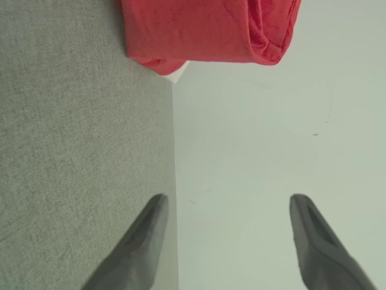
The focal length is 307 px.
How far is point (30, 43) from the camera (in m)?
0.142
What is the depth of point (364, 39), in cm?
48.6
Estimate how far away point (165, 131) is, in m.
0.356
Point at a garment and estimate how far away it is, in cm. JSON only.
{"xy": [205, 11], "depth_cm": 18.3}
